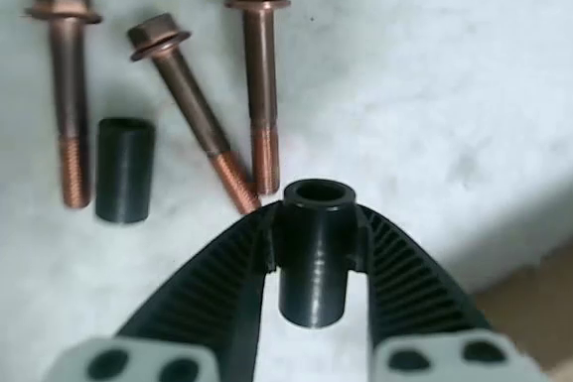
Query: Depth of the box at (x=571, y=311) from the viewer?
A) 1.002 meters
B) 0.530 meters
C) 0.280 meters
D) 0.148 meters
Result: D
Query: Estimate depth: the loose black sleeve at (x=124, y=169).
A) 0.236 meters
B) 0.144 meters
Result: B
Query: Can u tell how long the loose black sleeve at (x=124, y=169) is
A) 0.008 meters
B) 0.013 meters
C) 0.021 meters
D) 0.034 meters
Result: D
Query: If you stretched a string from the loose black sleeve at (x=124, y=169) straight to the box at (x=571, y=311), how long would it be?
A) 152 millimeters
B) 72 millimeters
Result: A
